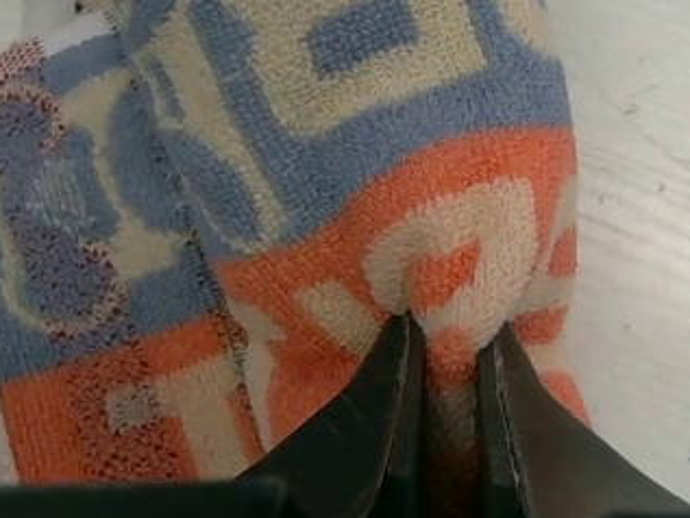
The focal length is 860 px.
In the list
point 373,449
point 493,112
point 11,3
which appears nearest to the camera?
point 373,449

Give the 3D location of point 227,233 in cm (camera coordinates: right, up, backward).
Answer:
(-1.9, 0.4, -14.5)

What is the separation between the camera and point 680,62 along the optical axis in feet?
0.607

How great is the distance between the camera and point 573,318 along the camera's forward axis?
0.184m

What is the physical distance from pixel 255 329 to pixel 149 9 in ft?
0.186

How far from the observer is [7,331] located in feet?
0.595

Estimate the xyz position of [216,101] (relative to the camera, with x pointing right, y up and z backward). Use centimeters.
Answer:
(-2.1, 2.6, -14.4)

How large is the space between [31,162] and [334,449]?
12.0 centimetres

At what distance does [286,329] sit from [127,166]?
0.182ft

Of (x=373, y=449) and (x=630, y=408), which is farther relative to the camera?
(x=630, y=408)

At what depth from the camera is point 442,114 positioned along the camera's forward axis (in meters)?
0.131

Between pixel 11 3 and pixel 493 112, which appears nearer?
pixel 493 112

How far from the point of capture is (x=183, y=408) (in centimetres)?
17.2

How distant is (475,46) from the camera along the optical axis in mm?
133

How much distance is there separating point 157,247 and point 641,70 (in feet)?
0.364

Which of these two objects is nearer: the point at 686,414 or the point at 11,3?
the point at 686,414

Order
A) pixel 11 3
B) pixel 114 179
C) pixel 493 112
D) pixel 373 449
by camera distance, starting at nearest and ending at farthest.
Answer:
pixel 373 449
pixel 493 112
pixel 114 179
pixel 11 3

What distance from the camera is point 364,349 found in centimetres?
13.9

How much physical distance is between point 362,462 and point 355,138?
62 millimetres

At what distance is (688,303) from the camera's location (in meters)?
0.181

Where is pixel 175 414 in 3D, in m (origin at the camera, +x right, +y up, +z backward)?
(-0.032, -0.030, -0.172)

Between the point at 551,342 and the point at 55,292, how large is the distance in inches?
3.87

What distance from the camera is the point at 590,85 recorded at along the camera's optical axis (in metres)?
0.187
